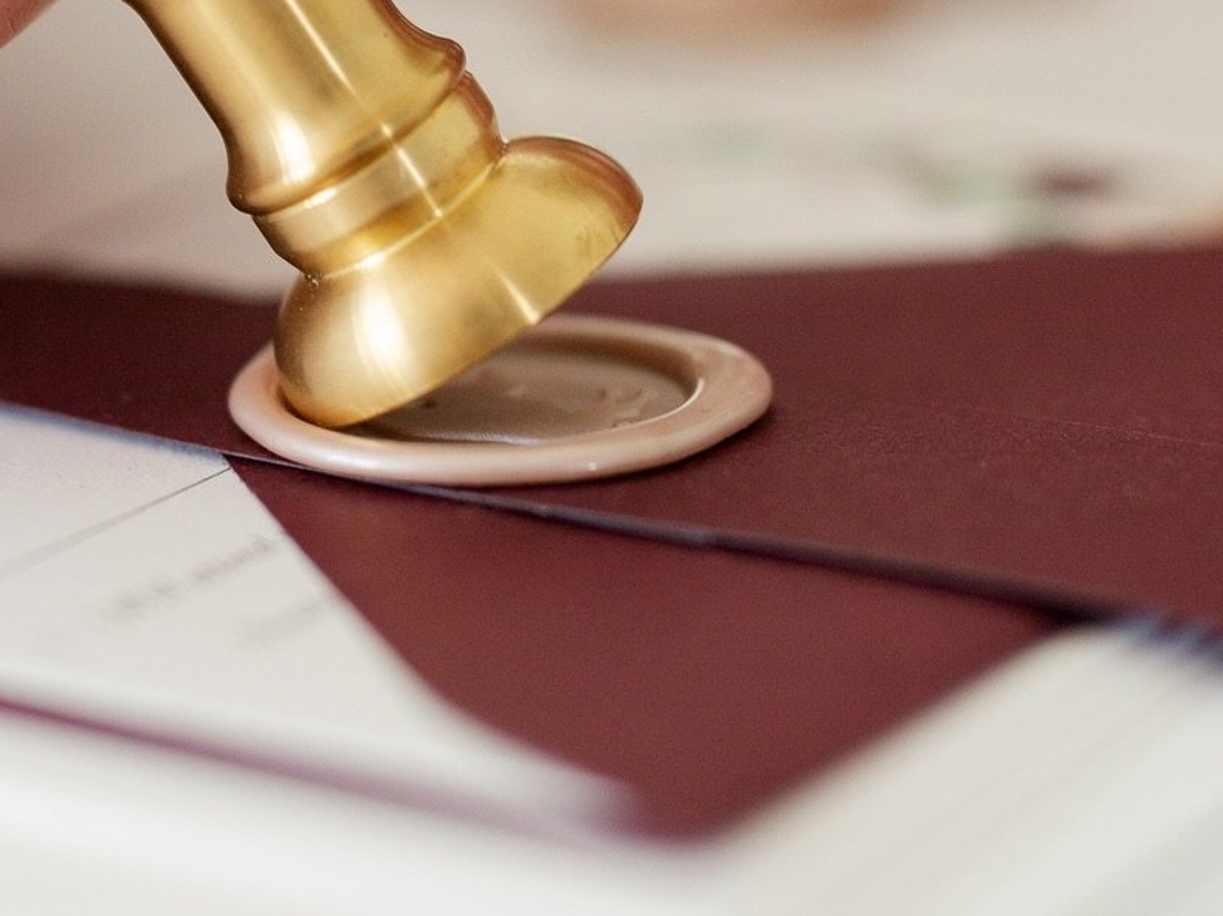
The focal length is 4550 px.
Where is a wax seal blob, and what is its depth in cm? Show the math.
Pixel: (535, 412)
Opposite edges: (248, 432), (770, 385)
Apparent size = sqrt((770 - 248)^2 + (432 - 385)^2) = 524 px
Actual size: about 3.1 cm
Distance from the camera = focal length * actual size / apparent size = 4550 * 3.1 / 524 = 26.9 cm
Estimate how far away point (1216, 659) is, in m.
0.242
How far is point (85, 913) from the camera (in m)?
0.221
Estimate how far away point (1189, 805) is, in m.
0.229
